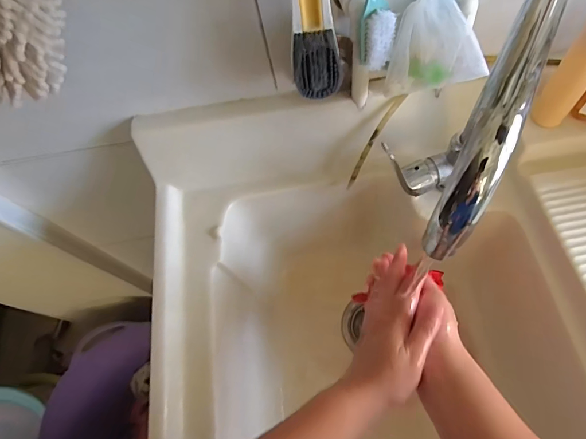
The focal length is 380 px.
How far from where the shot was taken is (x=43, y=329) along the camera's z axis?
1319 millimetres

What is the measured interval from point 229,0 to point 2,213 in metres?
0.500

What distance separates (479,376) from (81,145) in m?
0.608

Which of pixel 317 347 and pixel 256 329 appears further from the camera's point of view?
pixel 317 347

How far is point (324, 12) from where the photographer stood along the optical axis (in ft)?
1.129

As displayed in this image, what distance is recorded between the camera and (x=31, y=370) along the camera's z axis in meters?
1.301

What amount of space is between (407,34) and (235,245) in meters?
0.340

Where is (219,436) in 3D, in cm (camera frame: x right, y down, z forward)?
(-7.3, 22.7, 43.7)

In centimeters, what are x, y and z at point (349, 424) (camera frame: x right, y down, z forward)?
(4.7, 16.0, 31.1)

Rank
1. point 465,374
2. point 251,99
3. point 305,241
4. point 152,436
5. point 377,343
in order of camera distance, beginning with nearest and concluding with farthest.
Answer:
point 465,374 → point 377,343 → point 152,436 → point 251,99 → point 305,241

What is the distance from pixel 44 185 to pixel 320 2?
0.523m

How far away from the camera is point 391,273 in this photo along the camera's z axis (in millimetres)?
397

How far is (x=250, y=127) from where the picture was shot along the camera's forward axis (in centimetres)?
51.7

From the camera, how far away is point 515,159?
18.52 inches

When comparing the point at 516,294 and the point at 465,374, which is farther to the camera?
the point at 516,294

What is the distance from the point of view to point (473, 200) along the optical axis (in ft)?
0.590

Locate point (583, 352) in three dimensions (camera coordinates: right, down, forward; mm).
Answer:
(327, 149, 401)

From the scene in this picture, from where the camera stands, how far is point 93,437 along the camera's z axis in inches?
38.01

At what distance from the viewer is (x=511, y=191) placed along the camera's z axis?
47.8 cm

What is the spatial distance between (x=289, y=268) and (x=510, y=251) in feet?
1.190

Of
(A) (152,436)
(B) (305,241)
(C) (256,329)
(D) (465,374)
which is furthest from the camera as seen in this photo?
(B) (305,241)

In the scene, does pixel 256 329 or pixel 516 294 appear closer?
pixel 516 294

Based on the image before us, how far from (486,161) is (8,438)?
1339 millimetres
